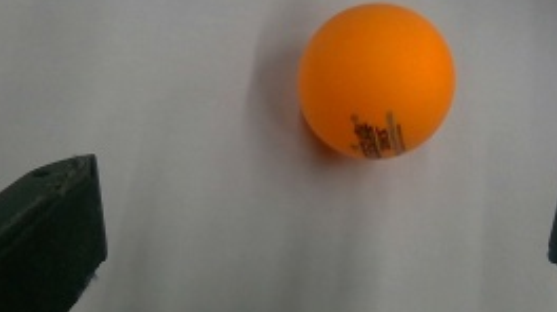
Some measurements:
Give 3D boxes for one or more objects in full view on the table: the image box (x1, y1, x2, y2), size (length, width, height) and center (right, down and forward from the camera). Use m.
- orange ping pong ball: [297, 4, 456, 158], [0.035, 0.032, 0.041], [0.021, -0.016, 0.119] m

